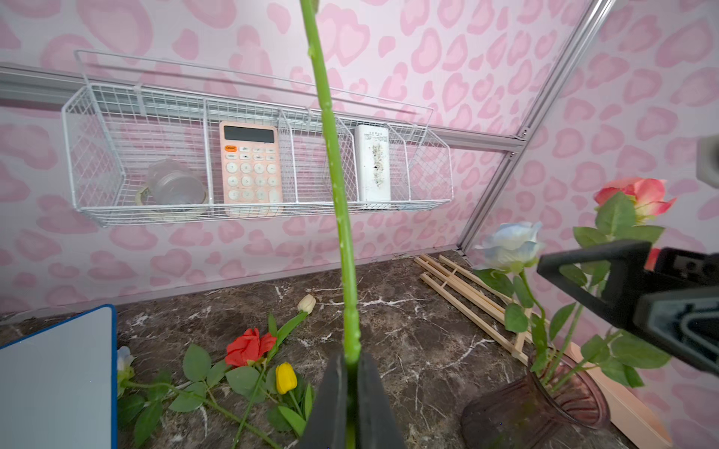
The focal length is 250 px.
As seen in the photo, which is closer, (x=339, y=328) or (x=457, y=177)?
(x=339, y=328)

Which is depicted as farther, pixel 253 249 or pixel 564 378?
pixel 253 249

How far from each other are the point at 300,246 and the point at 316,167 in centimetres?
21.0

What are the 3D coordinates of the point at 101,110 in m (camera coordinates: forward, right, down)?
(0.335, -0.333, -0.141)

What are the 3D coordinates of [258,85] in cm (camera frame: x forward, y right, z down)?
(42.6, -15.6, -22.0)

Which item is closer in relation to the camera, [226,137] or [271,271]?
[226,137]

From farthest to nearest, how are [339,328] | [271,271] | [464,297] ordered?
[464,297] > [271,271] > [339,328]

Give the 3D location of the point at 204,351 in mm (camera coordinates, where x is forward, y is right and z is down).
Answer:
(453, -264, 216)

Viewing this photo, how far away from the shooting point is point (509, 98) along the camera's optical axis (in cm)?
65.7

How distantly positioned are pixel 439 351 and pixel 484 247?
1.133 feet

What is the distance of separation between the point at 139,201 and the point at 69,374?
280mm

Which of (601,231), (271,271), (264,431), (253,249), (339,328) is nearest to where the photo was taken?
(601,231)

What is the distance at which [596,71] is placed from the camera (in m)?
0.60

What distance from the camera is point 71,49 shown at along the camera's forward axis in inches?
12.62

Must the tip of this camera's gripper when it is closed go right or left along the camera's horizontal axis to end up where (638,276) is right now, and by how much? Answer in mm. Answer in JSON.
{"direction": "right", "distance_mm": 214}

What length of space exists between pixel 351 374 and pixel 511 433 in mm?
460

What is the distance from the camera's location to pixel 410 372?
52.7 centimetres

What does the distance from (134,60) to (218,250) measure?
0.35 meters

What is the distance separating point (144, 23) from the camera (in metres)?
0.33

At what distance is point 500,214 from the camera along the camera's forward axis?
0.84 meters

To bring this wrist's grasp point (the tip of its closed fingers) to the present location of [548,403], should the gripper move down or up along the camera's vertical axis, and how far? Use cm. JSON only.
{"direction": "down", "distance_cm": 15.9}

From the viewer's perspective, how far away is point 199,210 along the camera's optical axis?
33.2cm

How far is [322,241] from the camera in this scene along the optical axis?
0.69 meters

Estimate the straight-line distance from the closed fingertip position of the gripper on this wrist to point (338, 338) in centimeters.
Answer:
49.3

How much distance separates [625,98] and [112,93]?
3.127 feet

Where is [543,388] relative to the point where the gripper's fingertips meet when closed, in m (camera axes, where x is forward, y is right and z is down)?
(0.226, 0.246, 0.147)

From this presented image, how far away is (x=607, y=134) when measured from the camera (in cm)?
58.9
